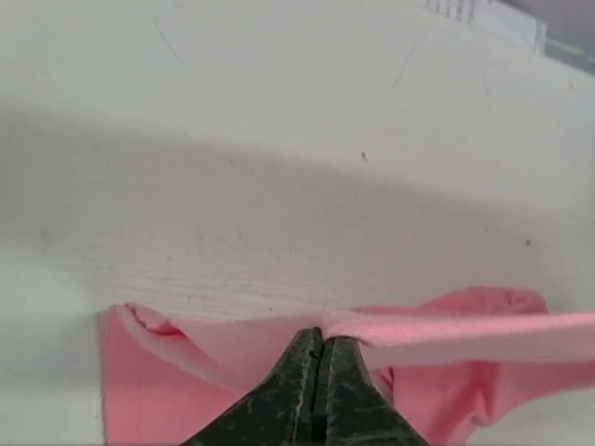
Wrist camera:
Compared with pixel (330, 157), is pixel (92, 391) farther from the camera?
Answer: no
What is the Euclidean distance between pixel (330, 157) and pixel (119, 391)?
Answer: 259mm
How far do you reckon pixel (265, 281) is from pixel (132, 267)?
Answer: 104mm
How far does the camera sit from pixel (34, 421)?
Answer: 418mm
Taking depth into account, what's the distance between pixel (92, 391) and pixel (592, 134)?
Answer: 595mm
